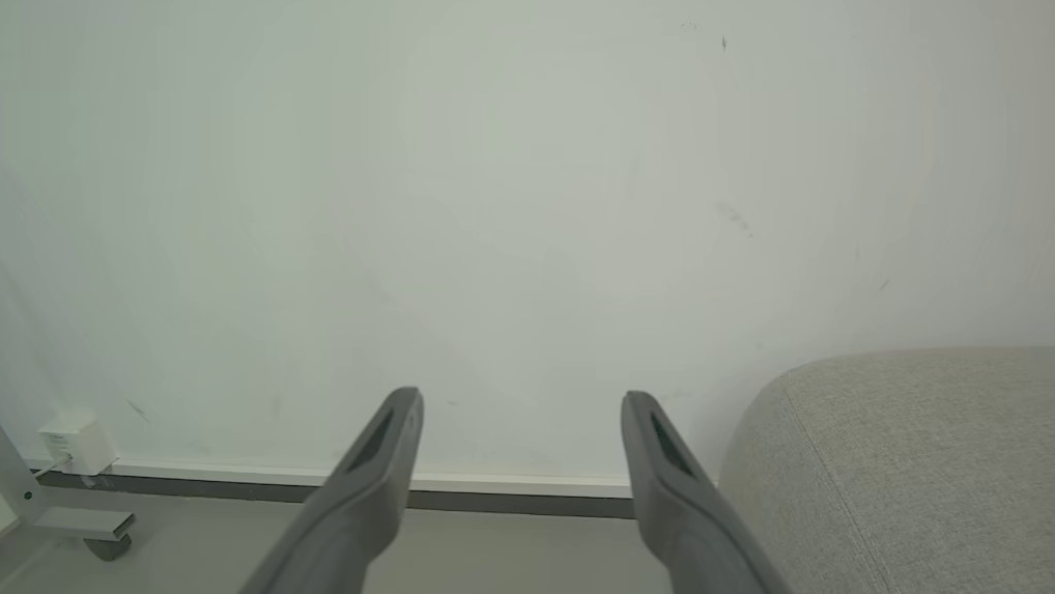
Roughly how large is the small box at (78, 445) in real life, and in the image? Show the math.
True size ~ 11.4 cm
Endpoints: (62, 414), (93, 474)
Size in the image = sqrt((93 - 62)**2 + (474 - 414)**2) = 68 px
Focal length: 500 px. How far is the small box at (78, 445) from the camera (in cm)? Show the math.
Distance = focal length * true size / size in the image = 500 * 11.4 / 68 = 83.8 cm
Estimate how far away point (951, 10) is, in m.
0.409
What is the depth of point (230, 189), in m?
0.600
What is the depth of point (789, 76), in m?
0.455
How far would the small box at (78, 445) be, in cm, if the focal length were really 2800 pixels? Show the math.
Distance = focal length * true size / size in the image = 2800 * 11.4 / 68 = 469.4 cm
